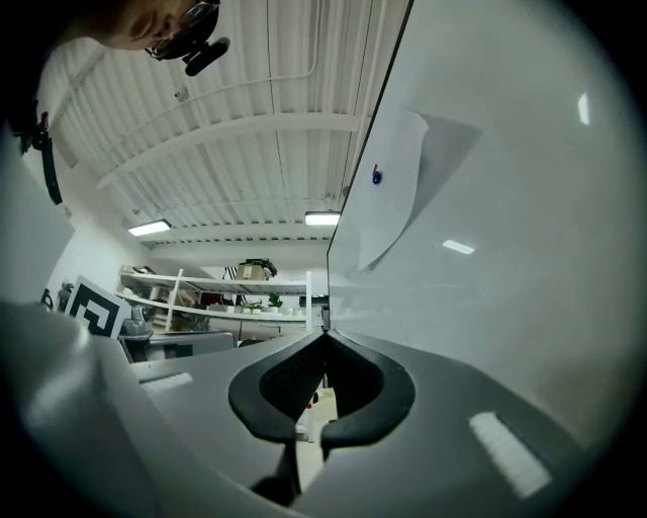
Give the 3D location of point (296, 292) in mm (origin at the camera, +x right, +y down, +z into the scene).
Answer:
(-431, 526, 2175)

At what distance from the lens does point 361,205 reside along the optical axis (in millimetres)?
394

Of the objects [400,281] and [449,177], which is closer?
[449,177]

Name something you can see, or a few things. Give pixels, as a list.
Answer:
- whiteboard (516, 303)

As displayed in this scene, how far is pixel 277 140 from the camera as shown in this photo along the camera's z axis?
126.5 cm

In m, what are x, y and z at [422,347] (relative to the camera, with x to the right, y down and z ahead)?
(0.115, 0.109, 0.150)

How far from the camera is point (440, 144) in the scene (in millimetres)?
130

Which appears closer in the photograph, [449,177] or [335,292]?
[449,177]

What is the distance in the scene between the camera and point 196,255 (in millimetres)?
2473

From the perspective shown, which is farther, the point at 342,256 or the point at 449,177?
the point at 342,256

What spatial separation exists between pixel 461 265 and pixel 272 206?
2.262 metres

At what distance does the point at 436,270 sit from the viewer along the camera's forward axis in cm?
14.8

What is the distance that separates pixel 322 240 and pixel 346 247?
2.312 metres

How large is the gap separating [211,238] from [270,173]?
6.365 feet

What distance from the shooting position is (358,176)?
0.424 metres

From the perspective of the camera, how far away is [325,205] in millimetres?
2093

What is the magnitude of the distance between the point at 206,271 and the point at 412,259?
4.011m

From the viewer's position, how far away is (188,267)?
2.700 meters
